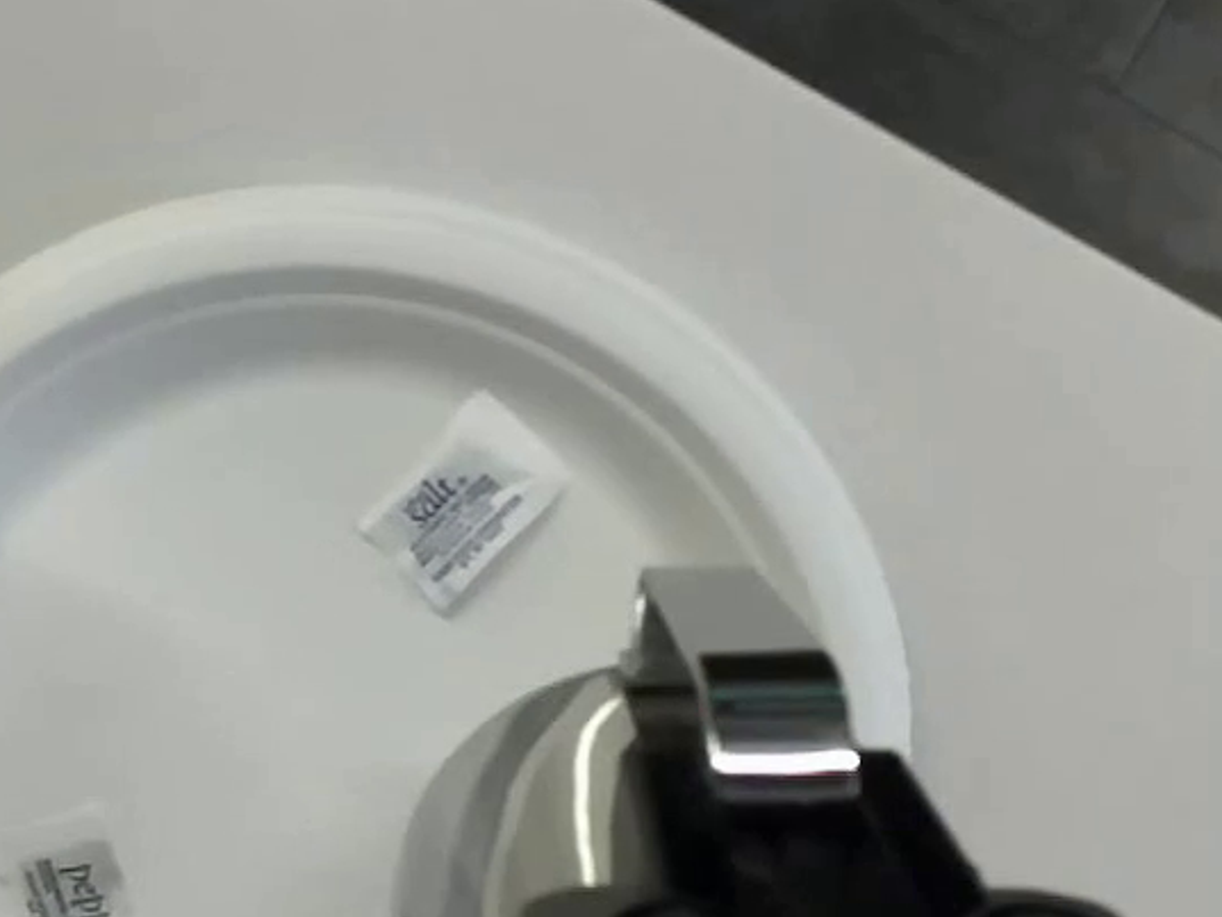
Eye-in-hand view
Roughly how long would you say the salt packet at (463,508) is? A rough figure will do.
4 centimetres
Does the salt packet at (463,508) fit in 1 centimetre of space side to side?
no
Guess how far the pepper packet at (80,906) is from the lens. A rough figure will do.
35 centimetres
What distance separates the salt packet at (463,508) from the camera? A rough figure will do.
33 centimetres
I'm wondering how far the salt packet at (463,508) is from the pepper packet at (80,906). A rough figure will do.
12 centimetres
